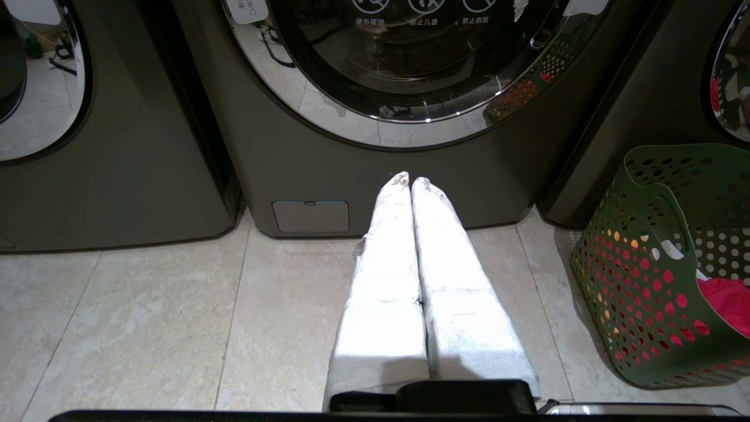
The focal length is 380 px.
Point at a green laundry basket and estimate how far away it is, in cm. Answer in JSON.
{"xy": [668, 229], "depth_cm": 56.8}
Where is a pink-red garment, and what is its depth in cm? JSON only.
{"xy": [725, 292], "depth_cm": 67.5}
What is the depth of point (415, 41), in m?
0.548
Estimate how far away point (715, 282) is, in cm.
70.5
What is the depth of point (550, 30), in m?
0.553
